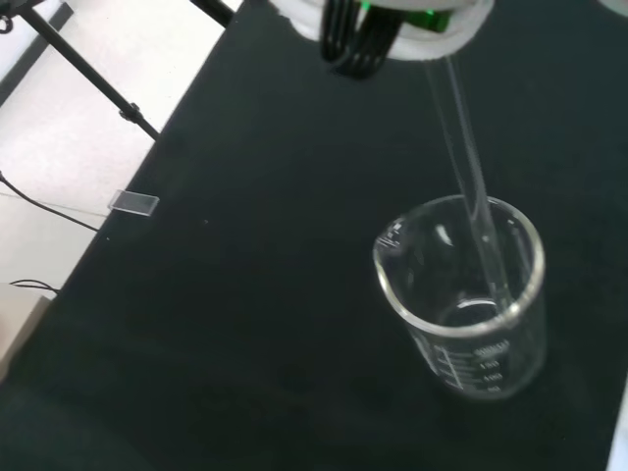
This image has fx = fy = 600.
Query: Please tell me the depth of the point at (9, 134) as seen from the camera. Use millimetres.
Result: Its depth is about 2047 millimetres.
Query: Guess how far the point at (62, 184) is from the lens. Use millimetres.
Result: Maybe 1807 millimetres.
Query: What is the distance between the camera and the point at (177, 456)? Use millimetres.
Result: The depth is 362 millimetres.
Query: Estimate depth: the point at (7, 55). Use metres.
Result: The depth is 2.175 metres.
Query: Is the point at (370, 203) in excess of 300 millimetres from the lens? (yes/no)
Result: Yes.
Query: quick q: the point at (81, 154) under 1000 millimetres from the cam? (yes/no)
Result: No.
